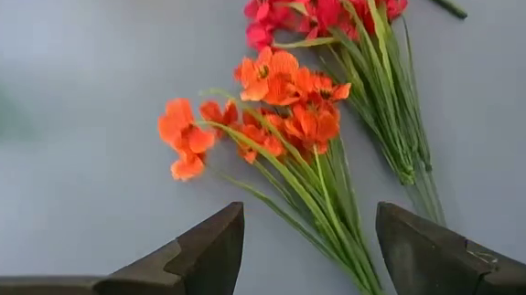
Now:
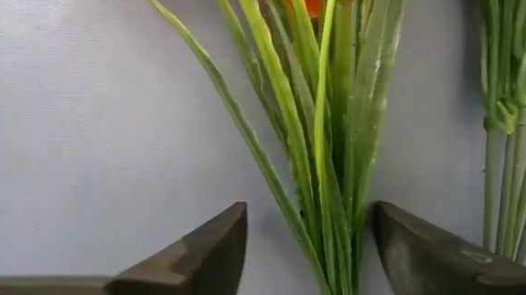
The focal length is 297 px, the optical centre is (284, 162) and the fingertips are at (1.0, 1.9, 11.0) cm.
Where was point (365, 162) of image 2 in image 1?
[356, 218]
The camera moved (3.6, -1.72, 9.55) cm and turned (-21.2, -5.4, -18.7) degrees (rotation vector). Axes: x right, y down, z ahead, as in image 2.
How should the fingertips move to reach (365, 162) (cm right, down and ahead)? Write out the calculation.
In image 1: (356, 218)
Lens distortion: small
Corrected for the turn = (356, 218) rotated by (21.2, 5.4, 18.7) degrees = (381, 134)
Parallax in y = 134 - 162 = -28 px
Pixels from centre = 134 - 162 = -28 px
Depth = (focal length * move down - pixels from centre * move ahead) / parallax = (297 * (-1.72) - (-28) * 9.55) / (-28) = (-510.84 - (-267.4)) / (-28) = -243.44 / (-28) = 8.7 cm
Right of the camera = (x - centre x) * depth / focal length = (365 - 284) * 8.7 / 297 = 2.4 cm
Down from the camera = (y - centre y) * depth / focal length = (162 - 162) * 8.7 / 297 = 0.0 cm
From the fingertips = (right, down, depth) - fingertips = (2.4, 0.0, 8.7) - (1.0, 1.9, 11.0) = (1.4, -1.9, -2.3) cm
Is that point where the fingertips would close? no
